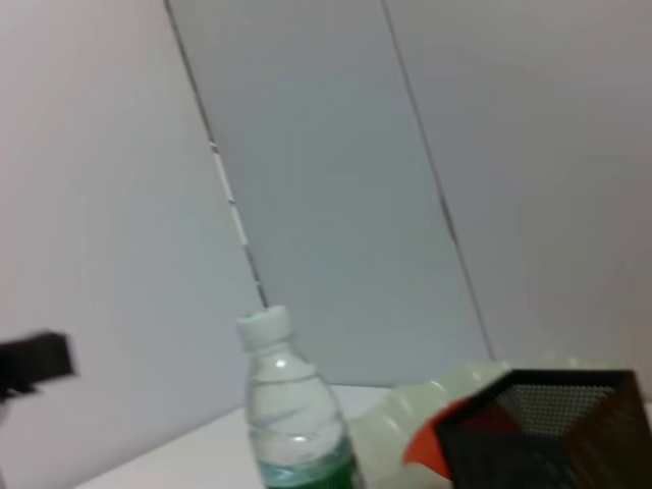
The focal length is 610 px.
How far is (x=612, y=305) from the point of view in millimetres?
527

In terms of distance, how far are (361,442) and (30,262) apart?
1.720 feet

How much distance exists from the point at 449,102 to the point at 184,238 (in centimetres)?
47.0

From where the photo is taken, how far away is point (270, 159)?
2.768ft

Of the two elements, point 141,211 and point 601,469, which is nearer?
point 601,469

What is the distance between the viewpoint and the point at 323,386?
376mm

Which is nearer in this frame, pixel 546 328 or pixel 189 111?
pixel 546 328

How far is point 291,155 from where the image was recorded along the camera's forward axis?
0.803 meters

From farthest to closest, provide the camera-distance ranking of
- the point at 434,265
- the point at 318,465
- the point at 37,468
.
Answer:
the point at 37,468 → the point at 434,265 → the point at 318,465

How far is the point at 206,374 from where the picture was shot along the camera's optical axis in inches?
35.34

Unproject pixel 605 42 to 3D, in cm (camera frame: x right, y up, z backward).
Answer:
(20.7, 15.5, -47.3)

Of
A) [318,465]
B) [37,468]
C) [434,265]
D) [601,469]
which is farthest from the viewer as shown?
[37,468]

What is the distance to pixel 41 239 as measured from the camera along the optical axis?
2.645 ft

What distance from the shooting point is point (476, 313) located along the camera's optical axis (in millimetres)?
645

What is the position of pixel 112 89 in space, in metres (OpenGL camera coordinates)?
(-0.310, 0.221, -0.875)

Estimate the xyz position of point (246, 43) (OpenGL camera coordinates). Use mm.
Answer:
(-113, 265, -810)

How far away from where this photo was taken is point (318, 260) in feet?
2.707

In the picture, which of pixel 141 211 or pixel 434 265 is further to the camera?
pixel 141 211

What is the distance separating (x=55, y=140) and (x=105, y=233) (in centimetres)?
13.9

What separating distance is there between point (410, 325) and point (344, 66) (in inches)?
12.01

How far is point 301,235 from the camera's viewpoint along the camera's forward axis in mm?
840

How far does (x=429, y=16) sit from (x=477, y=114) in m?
0.104

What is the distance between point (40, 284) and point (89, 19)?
37.3 centimetres
